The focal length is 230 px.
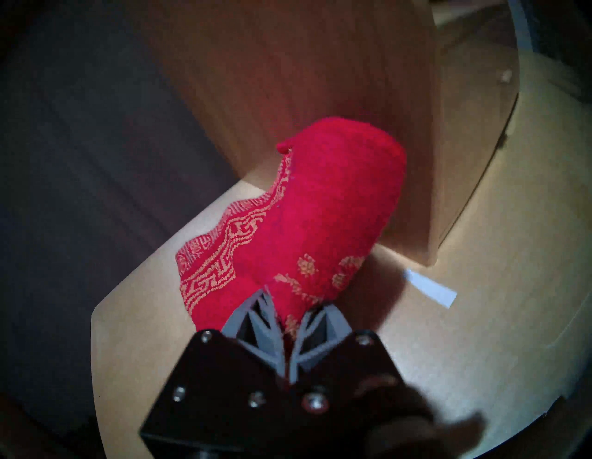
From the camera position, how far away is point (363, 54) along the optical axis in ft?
0.291

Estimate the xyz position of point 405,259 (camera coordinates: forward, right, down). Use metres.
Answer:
(0.195, 0.100, 0.028)

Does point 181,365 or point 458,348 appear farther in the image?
point 458,348

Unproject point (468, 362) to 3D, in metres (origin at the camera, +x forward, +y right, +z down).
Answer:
(0.125, 0.117, 0.089)

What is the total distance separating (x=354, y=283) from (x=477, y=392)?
0.122 metres

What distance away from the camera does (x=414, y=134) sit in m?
0.104

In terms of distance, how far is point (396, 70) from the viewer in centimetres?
8.5

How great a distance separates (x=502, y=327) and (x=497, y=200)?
128mm

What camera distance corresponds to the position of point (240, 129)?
9.30 inches

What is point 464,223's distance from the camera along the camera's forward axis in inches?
7.59

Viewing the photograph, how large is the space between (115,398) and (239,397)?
0.297 metres

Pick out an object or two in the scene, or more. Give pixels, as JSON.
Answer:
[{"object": "towel", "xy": [327, 208]}]

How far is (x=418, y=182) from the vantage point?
0.412 feet

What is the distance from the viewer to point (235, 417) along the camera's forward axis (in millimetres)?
48

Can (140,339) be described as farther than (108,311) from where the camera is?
No

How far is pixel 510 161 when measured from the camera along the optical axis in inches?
8.35

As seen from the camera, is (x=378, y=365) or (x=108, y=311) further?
(x=108, y=311)

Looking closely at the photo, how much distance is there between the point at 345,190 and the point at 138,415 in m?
0.295
